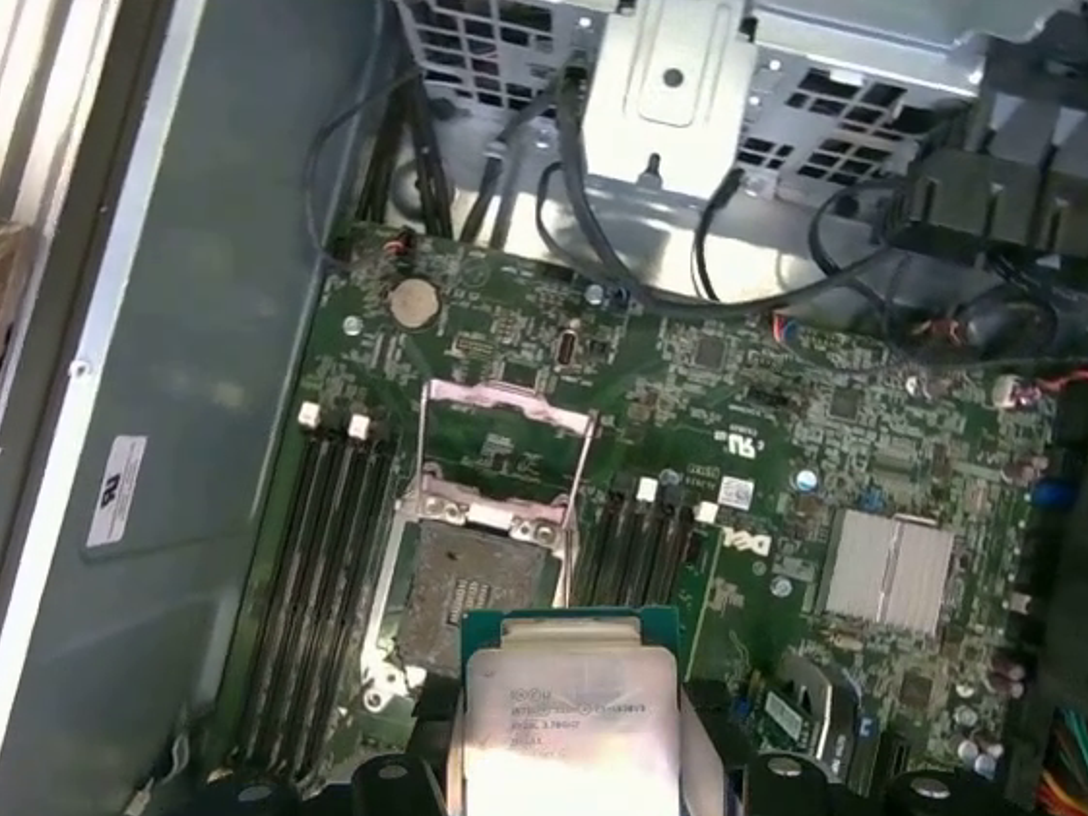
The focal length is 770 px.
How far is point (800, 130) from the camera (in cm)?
28.7
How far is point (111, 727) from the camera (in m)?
0.237
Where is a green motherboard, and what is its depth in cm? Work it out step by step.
Position in the image: (817, 495)
Edge pixels: (269, 488), (994, 652)
Size in the image = √((994 - 269)² + (652 - 488)²) = 743 px
True size ≈ 30.0 cm
Depth = focal length · true size / size in the image = 770 · 30.0 / 743 = 31.1 cm
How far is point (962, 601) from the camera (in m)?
0.306
